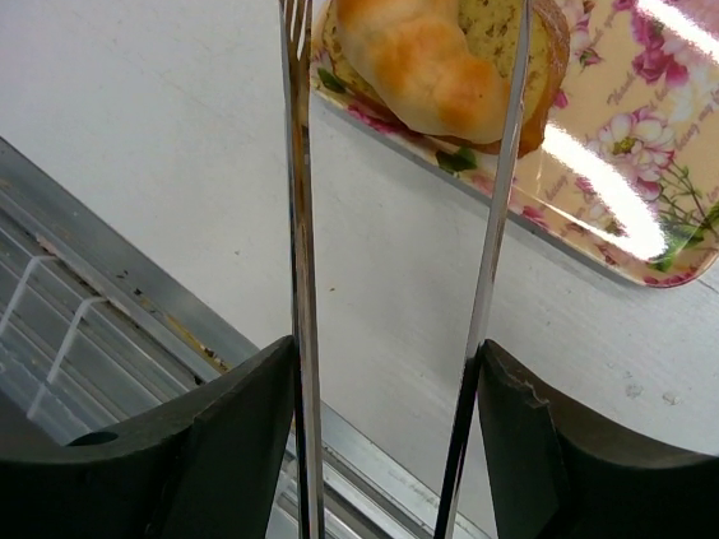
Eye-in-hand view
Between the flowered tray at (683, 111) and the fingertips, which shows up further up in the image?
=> the flowered tray at (683, 111)
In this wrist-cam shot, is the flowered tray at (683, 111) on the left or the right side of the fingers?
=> right
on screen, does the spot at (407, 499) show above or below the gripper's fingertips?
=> below
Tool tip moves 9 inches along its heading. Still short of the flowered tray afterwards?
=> no
